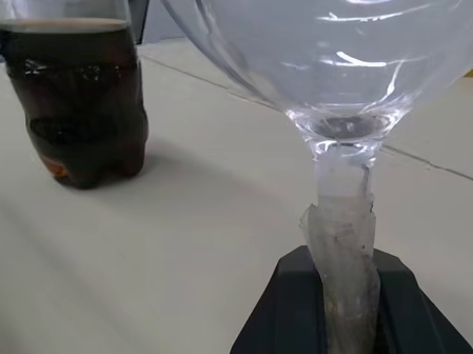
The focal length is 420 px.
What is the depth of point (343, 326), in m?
0.071
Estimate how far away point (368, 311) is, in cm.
7.1
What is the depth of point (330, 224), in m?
0.077
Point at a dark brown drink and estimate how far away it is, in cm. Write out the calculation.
Pixel: (75, 92)
Edges: (10, 84), (138, 58)
Span in the image = √((138 - 10)² + (84 - 58)²) = 131 px
Physical span ≈ 6.6 cm
Depth = focal length × physical span / span in the image = 420 × 6.6 / 131 = 21.2 cm
